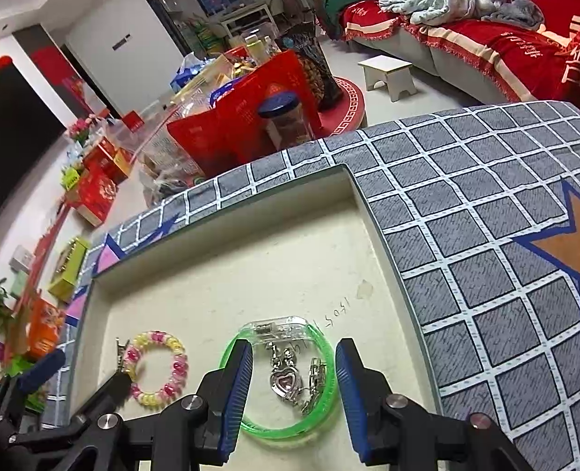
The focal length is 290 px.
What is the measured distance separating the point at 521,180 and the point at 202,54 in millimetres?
5844

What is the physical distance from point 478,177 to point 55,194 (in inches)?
109.14

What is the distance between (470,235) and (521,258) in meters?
0.04

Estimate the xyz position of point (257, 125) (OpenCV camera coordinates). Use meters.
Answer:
(-0.069, -0.243, 0.600)

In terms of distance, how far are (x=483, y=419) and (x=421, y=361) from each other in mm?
61

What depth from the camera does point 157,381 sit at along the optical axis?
0.611ft

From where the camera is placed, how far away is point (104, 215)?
1.84 meters

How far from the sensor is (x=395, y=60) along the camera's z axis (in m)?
1.28

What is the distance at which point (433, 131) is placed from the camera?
253 millimetres

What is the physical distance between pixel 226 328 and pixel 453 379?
15.4 centimetres

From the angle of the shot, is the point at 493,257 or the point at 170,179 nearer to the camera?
the point at 493,257

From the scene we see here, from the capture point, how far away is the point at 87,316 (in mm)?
238

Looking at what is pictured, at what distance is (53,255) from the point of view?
1435mm

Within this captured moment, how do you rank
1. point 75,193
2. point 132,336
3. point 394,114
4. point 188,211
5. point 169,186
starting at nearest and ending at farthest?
point 132,336 < point 188,211 < point 169,186 < point 394,114 < point 75,193

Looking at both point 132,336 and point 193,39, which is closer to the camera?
point 132,336

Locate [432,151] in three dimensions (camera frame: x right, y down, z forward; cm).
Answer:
(13.1, -8.2, 23.8)

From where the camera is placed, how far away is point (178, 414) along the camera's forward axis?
6.4 cm

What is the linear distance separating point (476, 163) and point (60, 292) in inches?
76.52

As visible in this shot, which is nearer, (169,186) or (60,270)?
(169,186)

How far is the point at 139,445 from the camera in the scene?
0.187ft

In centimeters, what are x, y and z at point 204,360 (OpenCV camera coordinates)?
(-6.1, 8.7, 18.4)

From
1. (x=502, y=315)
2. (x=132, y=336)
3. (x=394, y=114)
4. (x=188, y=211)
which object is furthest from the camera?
(x=394, y=114)

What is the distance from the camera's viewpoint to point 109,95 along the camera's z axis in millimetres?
3501
